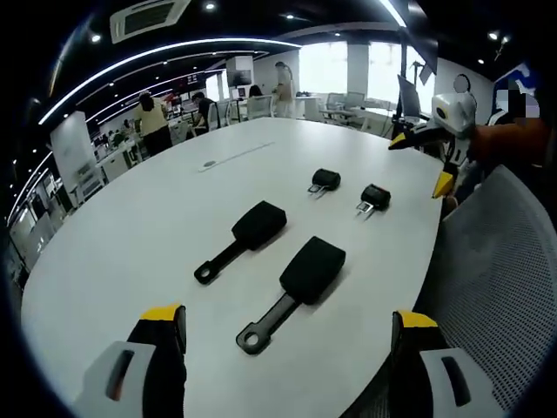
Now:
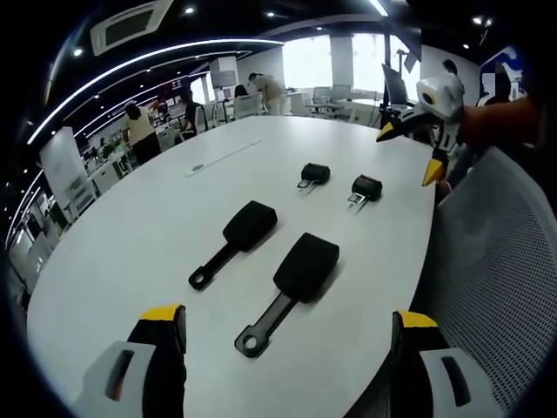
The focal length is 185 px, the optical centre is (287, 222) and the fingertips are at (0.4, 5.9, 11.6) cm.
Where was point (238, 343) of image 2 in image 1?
[240, 339]
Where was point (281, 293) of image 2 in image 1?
[286, 294]
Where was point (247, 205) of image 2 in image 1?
[258, 205]
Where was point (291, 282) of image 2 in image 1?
[296, 283]
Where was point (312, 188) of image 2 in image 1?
[323, 193]
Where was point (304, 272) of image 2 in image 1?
[309, 275]
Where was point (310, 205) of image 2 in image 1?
[319, 210]
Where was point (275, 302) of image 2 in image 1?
[279, 302]
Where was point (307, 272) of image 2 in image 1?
[312, 275]
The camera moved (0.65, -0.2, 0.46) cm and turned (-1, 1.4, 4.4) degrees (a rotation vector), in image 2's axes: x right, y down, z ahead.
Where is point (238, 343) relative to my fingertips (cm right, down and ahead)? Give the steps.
Match in image 1: (240, 339)
Lens distortion: too large to triangulate
Depth by eye ≈ 15.5 cm
Right of the camera ≈ -5.0 cm
Down from the camera ≈ 12.3 cm
Offset = (right, down, depth) - fingertips = (-5.0, 12.3, 15.5) - (0.4, 5.9, 11.6) = (-5.4, 6.4, 3.9) cm
Would closing now pinch that exact spot? no
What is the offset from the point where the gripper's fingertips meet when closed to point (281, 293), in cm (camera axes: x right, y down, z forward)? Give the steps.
Match in image 1: (286, 294)
Lens distortion: small
With the camera's turn undone = (286, 294) rotated by (1, -1.4, -4.4) degrees = (287, 290)
Parallax in x = 287 - 281 = 6 px, too small to triangulate
Depth by eye ≈ 19.5 cm
Right of the camera ≈ -0.7 cm
Down from the camera ≈ 7.9 cm
Offset = (right, down, depth) - fingertips = (-0.7, 7.9, 19.5) - (0.4, 5.9, 11.6) = (-1.1, 2.0, 7.9) cm
Would closing now pinch that exact spot? no
